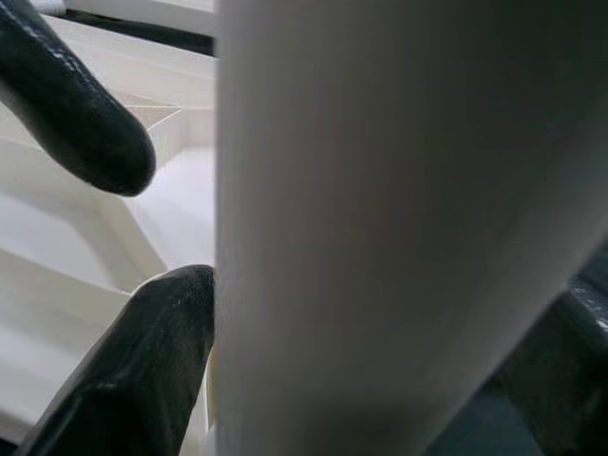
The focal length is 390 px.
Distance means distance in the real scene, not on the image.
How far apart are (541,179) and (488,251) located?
0.01 m

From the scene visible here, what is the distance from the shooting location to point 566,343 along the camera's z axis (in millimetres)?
62

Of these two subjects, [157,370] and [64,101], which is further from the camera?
[64,101]

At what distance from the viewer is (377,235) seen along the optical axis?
0.181 ft

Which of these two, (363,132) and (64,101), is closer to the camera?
(363,132)

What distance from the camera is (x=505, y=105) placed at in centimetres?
5.0

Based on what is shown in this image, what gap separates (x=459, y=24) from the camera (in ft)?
0.16

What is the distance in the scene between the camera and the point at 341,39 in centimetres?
5.2

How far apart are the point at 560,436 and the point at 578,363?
14 millimetres

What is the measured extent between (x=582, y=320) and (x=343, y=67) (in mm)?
55

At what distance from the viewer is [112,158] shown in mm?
104

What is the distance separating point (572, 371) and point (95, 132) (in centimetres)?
11.8

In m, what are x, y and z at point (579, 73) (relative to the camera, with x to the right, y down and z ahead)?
(0.036, -0.020, 0.049)

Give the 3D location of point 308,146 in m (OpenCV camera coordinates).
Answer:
(0.001, -0.012, 0.056)

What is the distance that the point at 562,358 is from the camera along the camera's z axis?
0.206ft

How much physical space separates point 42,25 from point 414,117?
0.323ft

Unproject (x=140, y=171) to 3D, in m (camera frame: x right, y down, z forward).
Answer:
(-0.048, -0.015, 0.109)

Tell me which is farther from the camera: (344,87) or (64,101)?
(64,101)

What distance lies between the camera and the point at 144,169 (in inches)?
4.34

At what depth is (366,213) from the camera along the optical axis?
0.06 meters
